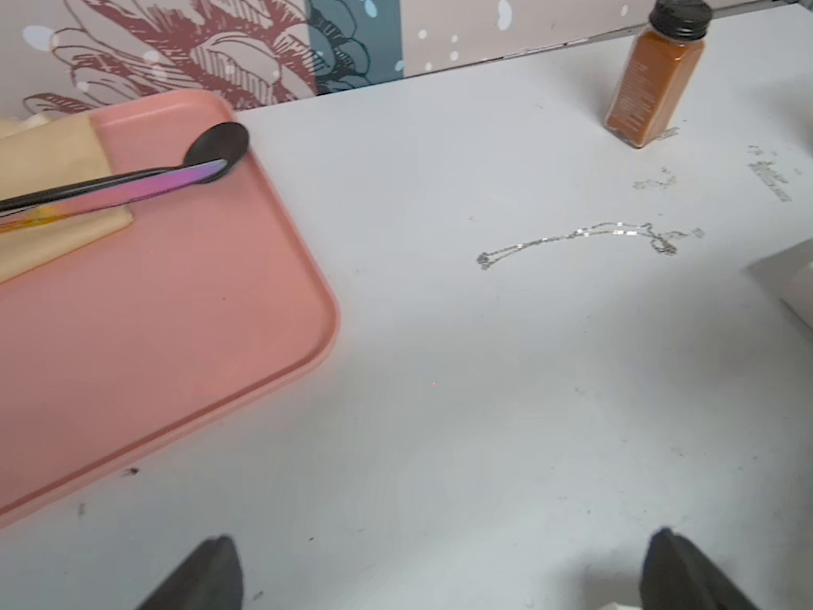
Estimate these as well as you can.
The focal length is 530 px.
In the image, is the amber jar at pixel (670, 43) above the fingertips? yes
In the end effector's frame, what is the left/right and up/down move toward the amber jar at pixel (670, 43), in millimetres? 171 mm to the right, 45 mm up
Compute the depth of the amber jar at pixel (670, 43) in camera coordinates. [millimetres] 391 mm
